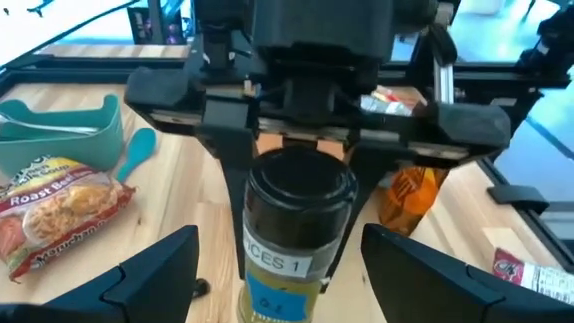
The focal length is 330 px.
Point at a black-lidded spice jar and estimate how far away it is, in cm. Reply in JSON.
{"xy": [295, 245], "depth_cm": 12.3}
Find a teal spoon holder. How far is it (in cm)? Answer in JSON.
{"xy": [59, 120], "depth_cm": 43.2}
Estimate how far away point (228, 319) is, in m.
0.270
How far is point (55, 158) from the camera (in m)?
0.346
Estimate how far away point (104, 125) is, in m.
0.439
